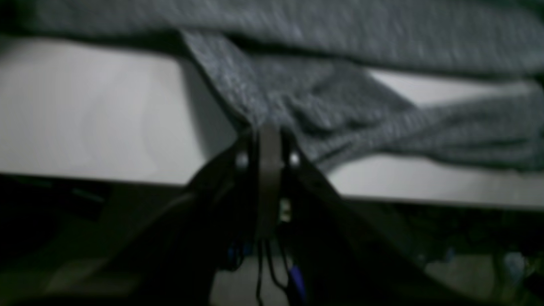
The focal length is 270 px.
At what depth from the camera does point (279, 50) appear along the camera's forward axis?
0.488 ft

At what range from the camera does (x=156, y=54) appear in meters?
0.136

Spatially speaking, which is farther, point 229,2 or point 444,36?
point 444,36

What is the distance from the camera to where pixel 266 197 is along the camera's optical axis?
10.0 centimetres

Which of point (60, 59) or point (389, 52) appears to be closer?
point (60, 59)

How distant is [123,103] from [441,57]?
0.198 meters

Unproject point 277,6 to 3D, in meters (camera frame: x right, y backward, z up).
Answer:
(0.003, -0.151, 0.081)

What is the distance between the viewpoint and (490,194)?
0.216 m

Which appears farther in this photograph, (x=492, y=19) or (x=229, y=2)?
(x=492, y=19)

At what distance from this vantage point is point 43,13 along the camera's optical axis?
0.115 metres

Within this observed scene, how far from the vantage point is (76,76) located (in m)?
0.128

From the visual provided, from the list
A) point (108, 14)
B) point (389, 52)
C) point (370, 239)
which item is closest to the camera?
point (370, 239)

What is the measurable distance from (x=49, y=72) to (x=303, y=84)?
0.126 m

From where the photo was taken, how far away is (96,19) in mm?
123

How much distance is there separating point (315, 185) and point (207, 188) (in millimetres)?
34

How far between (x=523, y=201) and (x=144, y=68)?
0.303 metres

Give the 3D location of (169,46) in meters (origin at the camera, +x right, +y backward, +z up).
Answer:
(-0.053, -0.138, 0.055)

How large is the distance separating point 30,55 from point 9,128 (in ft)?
0.120

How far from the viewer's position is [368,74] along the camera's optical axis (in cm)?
16.2

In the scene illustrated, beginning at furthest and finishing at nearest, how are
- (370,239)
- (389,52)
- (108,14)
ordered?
(389,52)
(108,14)
(370,239)

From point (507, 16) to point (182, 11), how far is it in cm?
21.7

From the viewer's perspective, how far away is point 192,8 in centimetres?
13.4

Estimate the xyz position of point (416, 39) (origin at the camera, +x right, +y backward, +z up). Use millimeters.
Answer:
(92, -177, 72)
